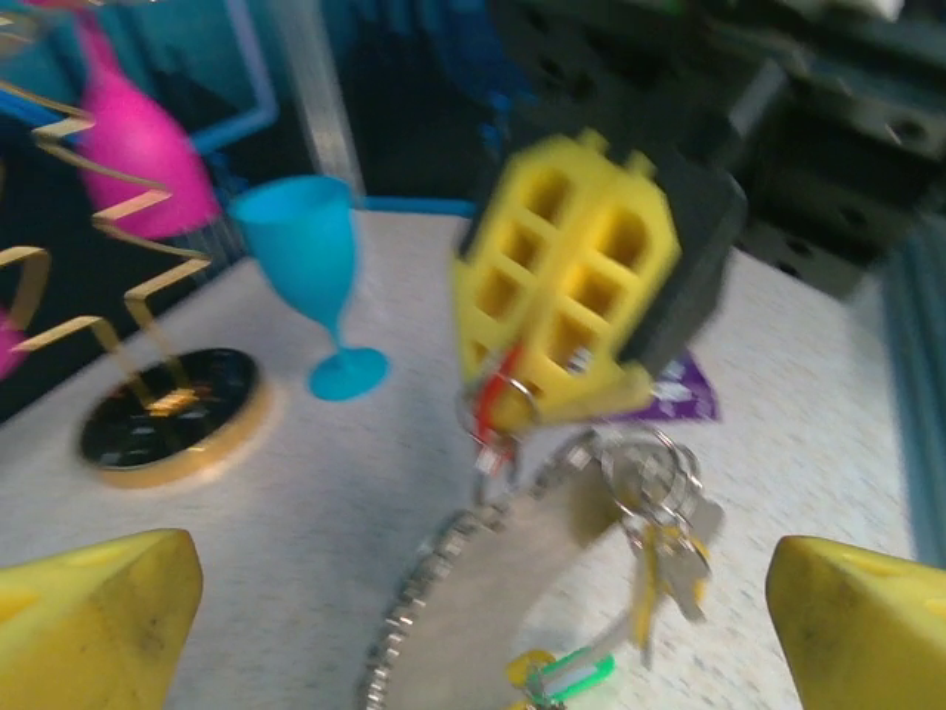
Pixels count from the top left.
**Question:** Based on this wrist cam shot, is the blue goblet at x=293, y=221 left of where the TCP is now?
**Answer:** yes

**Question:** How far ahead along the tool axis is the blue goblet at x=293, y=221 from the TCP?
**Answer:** Roughly 309 millimeters ahead of the tips.

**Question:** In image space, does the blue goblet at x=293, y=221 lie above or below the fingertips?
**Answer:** The blue goblet at x=293, y=221 appears above the fingertips in the image.

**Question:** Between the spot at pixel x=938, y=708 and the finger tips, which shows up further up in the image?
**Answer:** In the image, the finger tips appear further up.

